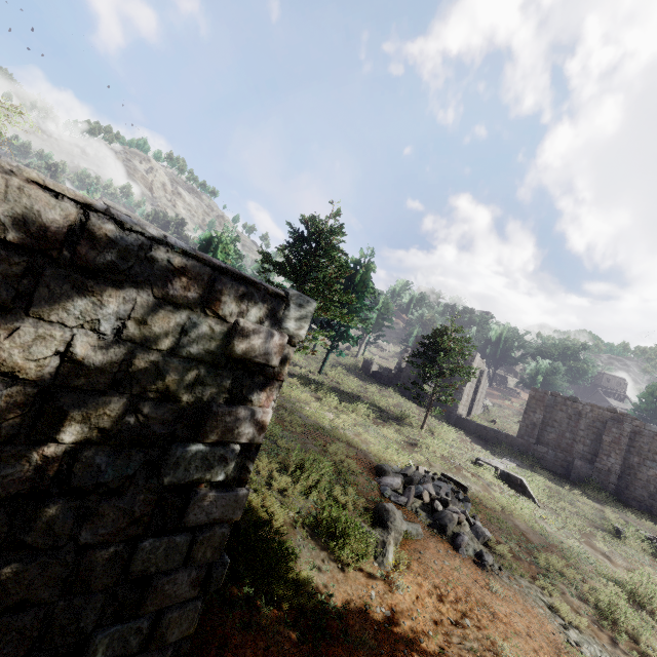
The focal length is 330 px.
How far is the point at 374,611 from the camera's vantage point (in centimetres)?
620

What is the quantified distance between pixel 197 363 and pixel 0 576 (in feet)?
6.33

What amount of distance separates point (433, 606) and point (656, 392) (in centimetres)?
5190

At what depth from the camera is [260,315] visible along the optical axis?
133 inches

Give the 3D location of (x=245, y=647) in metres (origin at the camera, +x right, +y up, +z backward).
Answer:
(-1.15, -4.42, -4.56)

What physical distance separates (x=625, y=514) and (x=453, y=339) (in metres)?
14.5

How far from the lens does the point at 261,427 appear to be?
359 centimetres

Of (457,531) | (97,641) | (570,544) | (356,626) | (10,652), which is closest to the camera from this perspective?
(10,652)

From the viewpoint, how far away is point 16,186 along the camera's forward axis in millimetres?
2008

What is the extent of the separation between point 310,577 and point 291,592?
0.92m

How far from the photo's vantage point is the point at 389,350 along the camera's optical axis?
71188 millimetres

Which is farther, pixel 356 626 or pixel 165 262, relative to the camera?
pixel 356 626

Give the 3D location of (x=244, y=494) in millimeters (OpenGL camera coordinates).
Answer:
(-916, -1815, -3596)

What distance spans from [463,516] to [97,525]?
11.0 meters

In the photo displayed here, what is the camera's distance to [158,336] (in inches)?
108

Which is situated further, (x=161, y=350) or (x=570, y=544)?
(x=570, y=544)

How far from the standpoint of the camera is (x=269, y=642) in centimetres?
479

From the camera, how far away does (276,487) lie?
8.45 meters

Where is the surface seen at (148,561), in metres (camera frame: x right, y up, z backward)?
(-1.64, -2.11, -2.98)

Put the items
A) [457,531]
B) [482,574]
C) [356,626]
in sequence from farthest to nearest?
[457,531] → [482,574] → [356,626]

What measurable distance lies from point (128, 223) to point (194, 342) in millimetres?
1078

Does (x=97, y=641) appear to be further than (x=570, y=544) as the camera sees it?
No

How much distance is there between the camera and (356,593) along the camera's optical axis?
21.3ft
